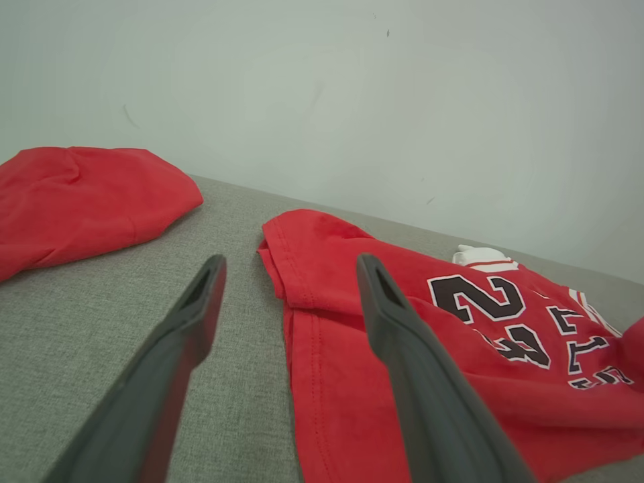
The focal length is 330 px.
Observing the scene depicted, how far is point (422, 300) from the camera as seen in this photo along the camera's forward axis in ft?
0.840

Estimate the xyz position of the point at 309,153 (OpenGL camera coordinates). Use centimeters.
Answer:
(-2.2, 15.4, -56.8)

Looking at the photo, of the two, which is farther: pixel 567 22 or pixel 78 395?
pixel 567 22

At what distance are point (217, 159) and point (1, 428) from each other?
0.487 metres

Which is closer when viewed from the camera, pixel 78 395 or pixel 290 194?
pixel 78 395

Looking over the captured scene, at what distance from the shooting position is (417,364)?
71 millimetres

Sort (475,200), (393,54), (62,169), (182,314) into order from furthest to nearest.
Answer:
(475,200)
(393,54)
(62,169)
(182,314)

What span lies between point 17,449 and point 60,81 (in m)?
0.578

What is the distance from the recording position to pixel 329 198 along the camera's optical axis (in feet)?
2.002

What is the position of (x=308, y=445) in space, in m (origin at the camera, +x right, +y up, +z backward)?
(-0.007, -0.103, -0.167)

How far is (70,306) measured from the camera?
0.188 meters

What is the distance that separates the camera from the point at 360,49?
49.8 centimetres

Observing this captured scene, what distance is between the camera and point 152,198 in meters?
0.278

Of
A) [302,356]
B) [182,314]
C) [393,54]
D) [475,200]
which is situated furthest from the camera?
[475,200]

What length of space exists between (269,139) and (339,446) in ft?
1.575

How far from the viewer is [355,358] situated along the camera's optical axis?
0.686 feet

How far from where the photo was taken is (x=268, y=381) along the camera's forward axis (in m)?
0.190

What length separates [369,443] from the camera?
0.177 metres

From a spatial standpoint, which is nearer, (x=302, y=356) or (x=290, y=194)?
(x=302, y=356)

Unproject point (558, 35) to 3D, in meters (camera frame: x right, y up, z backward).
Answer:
(0.363, 0.317, -0.515)

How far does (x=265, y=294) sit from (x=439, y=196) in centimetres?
47.7

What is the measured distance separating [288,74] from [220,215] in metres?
0.301

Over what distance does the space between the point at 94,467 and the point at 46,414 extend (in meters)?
0.141
